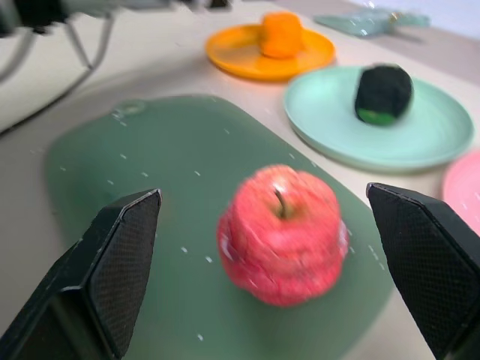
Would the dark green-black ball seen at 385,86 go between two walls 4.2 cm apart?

no

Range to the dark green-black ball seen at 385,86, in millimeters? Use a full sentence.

The dark green-black ball seen at 385,86 lies at roughly 299 mm from the camera.

